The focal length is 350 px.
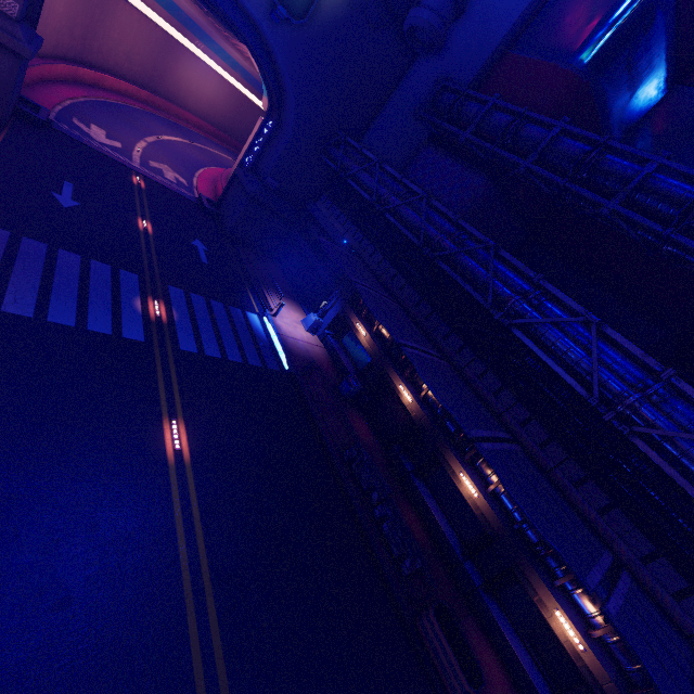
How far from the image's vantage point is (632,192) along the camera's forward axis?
49.1ft

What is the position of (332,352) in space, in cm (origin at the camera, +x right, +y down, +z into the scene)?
(-92, 38, 2191)

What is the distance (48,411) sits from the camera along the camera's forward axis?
902 centimetres

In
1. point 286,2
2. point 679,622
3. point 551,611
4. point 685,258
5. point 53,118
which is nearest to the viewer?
point 679,622

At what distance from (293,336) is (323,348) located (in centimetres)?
240

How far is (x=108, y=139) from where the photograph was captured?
2567 cm

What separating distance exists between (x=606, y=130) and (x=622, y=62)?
4.02m

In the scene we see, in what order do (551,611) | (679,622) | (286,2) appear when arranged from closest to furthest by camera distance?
(679,622) < (551,611) < (286,2)

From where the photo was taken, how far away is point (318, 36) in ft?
68.3

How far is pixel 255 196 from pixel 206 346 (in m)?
14.6

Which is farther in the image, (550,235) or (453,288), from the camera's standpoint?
(550,235)

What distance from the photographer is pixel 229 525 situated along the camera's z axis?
9.88 meters

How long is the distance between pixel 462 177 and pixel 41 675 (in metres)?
26.3

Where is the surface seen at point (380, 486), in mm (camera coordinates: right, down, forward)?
(1354, 5707, 14211)

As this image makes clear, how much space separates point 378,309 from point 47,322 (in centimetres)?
1150

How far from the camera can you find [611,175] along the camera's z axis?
1552 centimetres

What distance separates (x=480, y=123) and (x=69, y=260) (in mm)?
22706

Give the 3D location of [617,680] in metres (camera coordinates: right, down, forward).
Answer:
(8.21, 10.12, 10.53)

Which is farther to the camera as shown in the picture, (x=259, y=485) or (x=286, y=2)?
(x=286, y=2)

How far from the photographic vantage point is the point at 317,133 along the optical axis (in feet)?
80.4

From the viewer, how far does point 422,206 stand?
1909 cm

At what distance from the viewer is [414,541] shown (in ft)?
41.9

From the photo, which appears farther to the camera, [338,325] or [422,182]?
[422,182]
